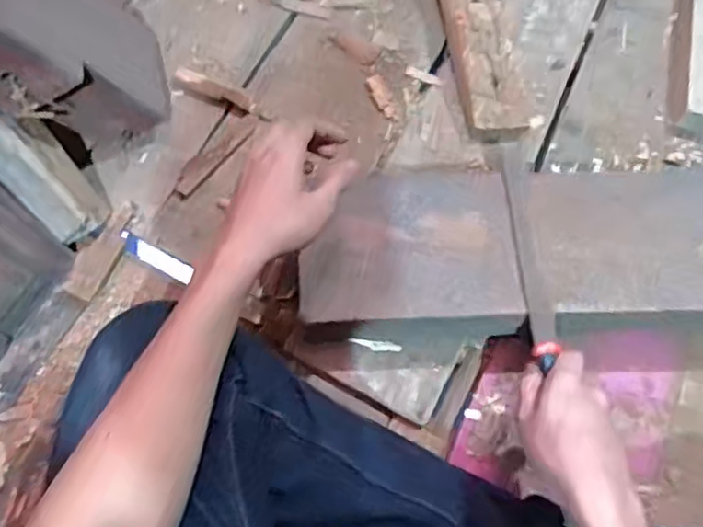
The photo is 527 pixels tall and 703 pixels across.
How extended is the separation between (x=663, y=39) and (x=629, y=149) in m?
0.181

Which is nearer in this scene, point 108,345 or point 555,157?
point 108,345

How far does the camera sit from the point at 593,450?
1.489 feet

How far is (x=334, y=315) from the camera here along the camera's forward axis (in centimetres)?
55.7

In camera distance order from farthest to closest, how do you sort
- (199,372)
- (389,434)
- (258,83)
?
(258,83)
(389,434)
(199,372)

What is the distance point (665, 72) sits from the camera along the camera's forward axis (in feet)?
2.514

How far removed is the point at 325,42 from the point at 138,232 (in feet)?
1.066

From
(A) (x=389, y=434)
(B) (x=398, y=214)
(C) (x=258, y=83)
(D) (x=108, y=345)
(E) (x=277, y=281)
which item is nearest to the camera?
(D) (x=108, y=345)

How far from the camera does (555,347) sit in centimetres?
53.6

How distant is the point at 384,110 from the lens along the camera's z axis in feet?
2.380

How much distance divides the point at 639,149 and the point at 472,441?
0.399 m

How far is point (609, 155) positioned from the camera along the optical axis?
0.722 m

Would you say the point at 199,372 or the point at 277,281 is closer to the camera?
the point at 199,372

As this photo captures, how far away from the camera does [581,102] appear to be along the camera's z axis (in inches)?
29.43

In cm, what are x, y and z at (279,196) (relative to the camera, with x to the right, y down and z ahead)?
(-5.0, -4.8, 43.5)

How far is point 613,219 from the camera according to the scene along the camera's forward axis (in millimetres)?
601

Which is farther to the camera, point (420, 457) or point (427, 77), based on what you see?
point (427, 77)

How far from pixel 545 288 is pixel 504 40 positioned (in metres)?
0.316

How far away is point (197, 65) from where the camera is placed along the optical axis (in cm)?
73.3

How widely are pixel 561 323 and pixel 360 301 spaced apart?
0.224 metres

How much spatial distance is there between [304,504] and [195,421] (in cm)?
12.0

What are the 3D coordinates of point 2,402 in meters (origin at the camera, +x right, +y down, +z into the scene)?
(-0.331, 0.131, 0.607)

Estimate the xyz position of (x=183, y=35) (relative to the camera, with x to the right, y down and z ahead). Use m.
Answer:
(-0.206, -0.281, 0.748)
